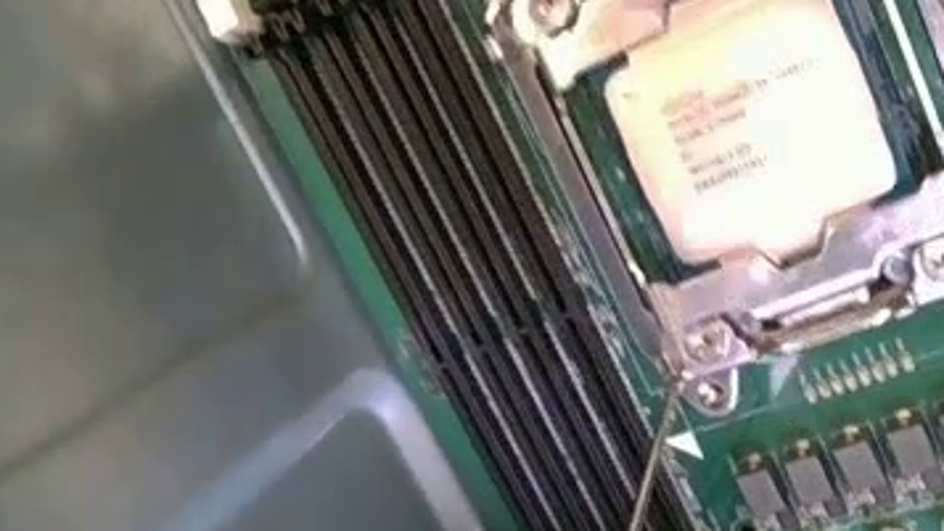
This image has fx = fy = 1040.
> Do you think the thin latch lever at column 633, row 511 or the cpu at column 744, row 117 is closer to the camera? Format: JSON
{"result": "cpu"}
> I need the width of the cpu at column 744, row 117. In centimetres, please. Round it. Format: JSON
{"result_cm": 4}
